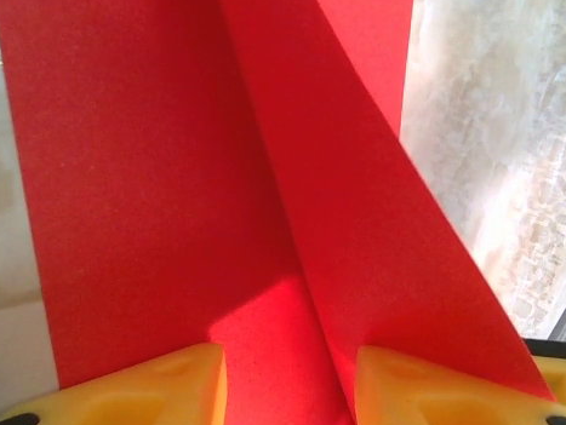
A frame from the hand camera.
| relative depth the surface at (501, 189) wrt the red paper at (150, 141) | 150 millimeters |
| the surface at (178, 142) camera range | 75 millimeters |
| distant one of the surface at (274, 280), the surface at (490, 306) | The surface at (274, 280) |
| distance from camera to the surface at (332, 154) | 79 millimeters |
